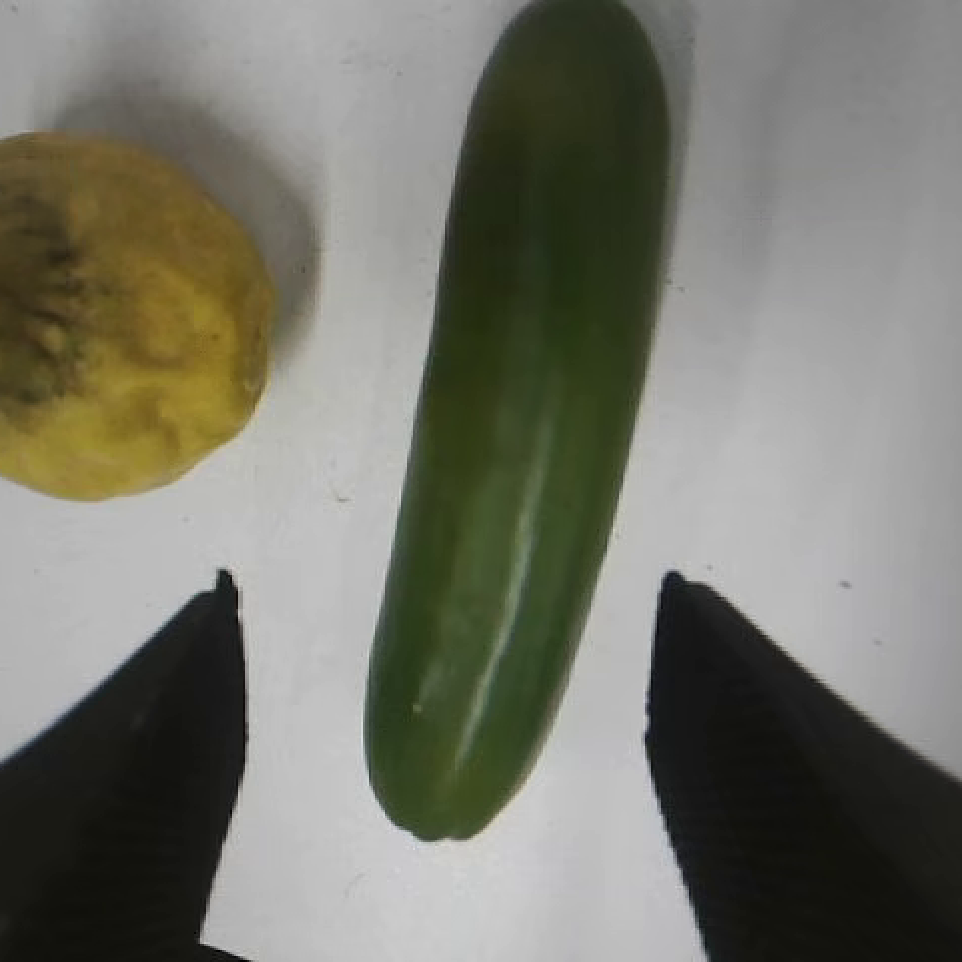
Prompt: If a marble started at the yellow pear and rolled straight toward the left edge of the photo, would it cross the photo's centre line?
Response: No

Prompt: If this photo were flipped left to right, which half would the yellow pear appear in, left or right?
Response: Right

